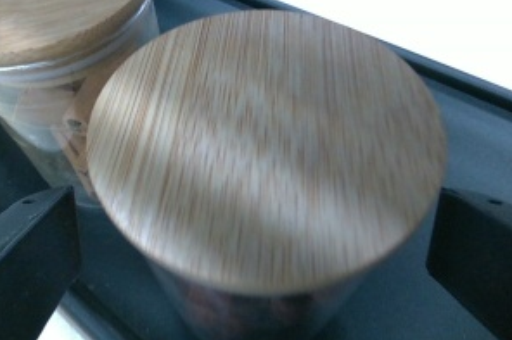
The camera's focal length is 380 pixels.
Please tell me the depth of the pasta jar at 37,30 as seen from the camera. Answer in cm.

9.7 centimeters.

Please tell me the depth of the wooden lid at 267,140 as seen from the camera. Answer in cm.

7.1 centimeters.

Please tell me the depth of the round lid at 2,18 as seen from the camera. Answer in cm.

10.0 centimeters.

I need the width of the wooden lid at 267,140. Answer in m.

0.065 meters.

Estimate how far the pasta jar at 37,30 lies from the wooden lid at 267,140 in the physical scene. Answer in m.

0.069 meters.

